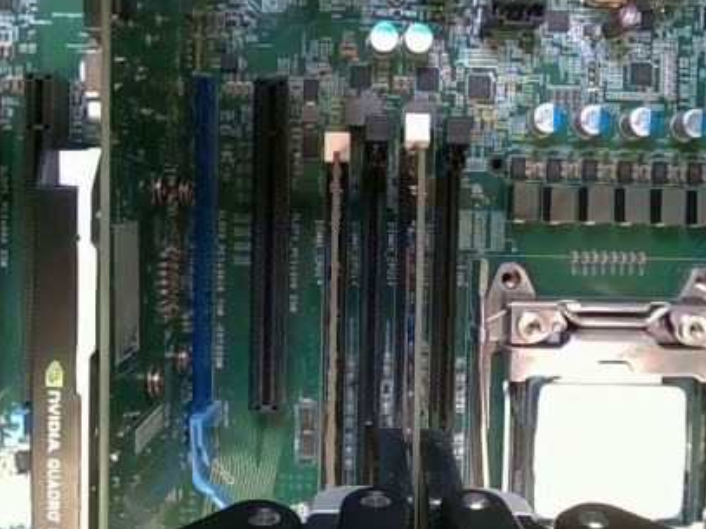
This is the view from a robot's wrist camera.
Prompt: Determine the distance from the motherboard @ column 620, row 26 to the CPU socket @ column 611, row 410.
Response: That's roughly 10.5 centimeters.

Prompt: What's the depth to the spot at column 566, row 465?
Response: Its depth is about 18.9 centimeters.

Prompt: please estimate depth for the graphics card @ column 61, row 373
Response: It's about 12.3 centimeters away.

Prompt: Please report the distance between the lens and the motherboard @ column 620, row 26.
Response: 18.3 centimeters.

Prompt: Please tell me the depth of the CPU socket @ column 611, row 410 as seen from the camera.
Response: The camera is 18.9 centimeters from the CPU socket @ column 611, row 410.

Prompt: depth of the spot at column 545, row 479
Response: 18.9 centimeters from the camera.

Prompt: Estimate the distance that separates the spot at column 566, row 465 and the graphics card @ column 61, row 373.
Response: I'd say 13.4 centimeters.

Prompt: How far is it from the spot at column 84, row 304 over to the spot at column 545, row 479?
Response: That's roughly 13.2 centimeters.

